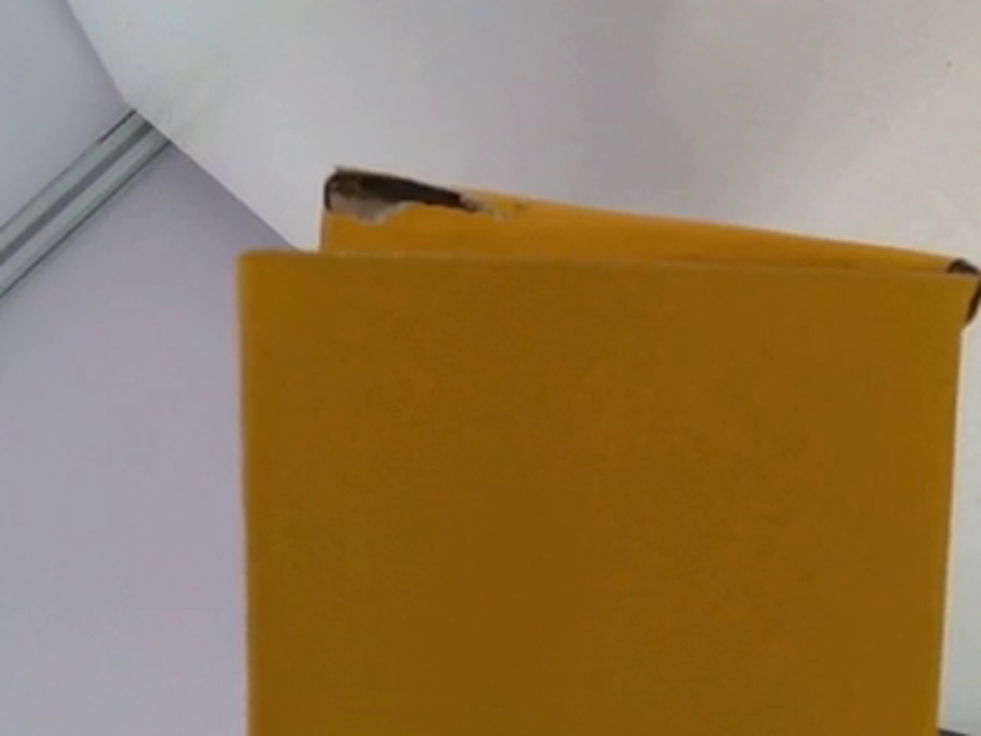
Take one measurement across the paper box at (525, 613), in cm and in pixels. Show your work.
Real size ≈ 4.2 cm
Endpoints: (249, 613), (941, 613)
Size in the image = 941 - 249 = 692 px
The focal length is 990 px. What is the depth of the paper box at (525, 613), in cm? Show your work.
Distance from the camera = focal length × real size / size in the image = 990 × 4.2 / 692 = 6.0 cm
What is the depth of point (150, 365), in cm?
76.0
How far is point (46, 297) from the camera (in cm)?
74.9
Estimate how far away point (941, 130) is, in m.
0.20
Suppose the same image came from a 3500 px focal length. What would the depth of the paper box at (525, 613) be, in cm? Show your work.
Distance from the camera = focal length × real size / size in the image = 3500 × 4.2 / 692 = 21.2 cm
